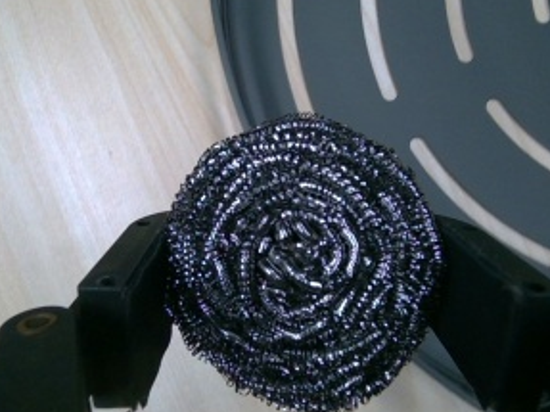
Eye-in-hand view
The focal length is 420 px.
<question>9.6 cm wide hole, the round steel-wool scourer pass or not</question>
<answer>yes</answer>
